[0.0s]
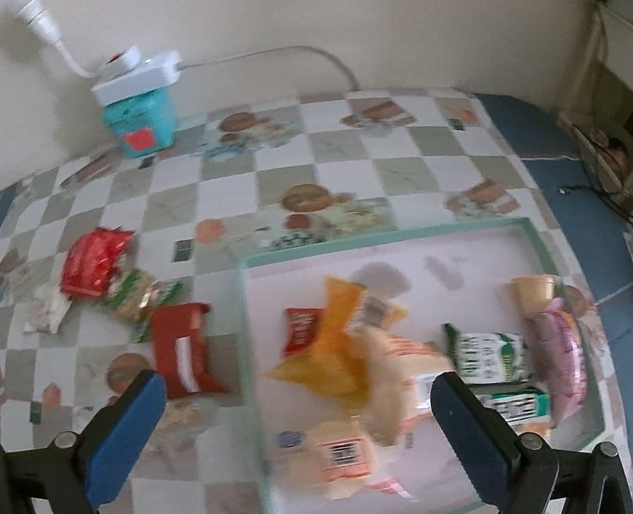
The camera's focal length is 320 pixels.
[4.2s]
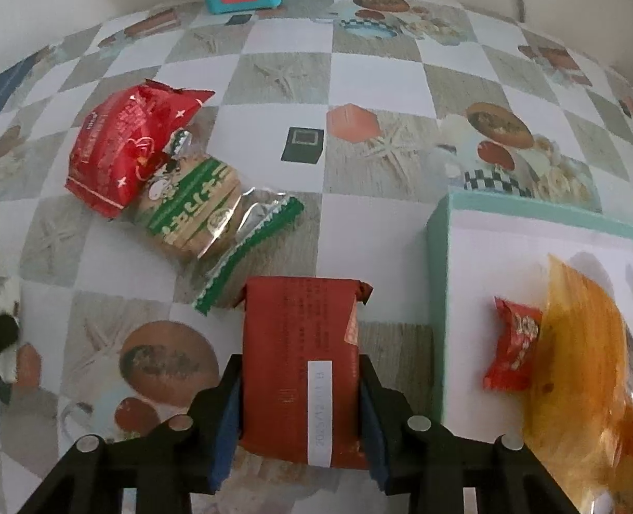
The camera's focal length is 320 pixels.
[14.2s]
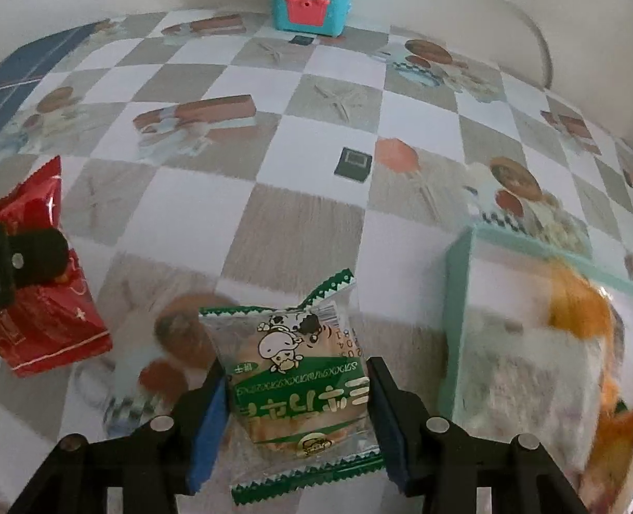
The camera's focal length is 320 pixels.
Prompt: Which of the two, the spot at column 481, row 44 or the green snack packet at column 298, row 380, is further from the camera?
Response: The spot at column 481, row 44, I'd say.

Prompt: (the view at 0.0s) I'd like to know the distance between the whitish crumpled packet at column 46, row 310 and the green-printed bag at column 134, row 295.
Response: About 119 millimeters apart.

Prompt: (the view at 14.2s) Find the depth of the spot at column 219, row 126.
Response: I'd say 198 millimeters.

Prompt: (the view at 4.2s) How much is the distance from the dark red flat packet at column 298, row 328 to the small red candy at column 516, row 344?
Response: Somewhere around 93 millimeters.

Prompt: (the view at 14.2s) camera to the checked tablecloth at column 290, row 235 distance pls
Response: I'd estimate 168 millimeters.

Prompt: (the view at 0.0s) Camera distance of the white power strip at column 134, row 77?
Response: 285 millimeters from the camera.

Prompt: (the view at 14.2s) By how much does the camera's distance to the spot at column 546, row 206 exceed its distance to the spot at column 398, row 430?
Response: Estimated 125 millimeters.

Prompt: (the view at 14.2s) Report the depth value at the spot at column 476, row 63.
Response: 276 millimeters or so.

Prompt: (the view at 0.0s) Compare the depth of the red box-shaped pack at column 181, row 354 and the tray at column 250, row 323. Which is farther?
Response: My answer is the tray.

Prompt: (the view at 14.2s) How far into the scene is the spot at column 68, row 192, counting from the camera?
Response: About 168 millimeters.

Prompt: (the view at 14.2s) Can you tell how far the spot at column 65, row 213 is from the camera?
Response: Maybe 161 millimeters.

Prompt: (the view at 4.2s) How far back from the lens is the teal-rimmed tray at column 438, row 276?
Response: I'd estimate 123 millimeters.

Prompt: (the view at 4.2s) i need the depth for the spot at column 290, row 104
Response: 175 millimeters, roughly.

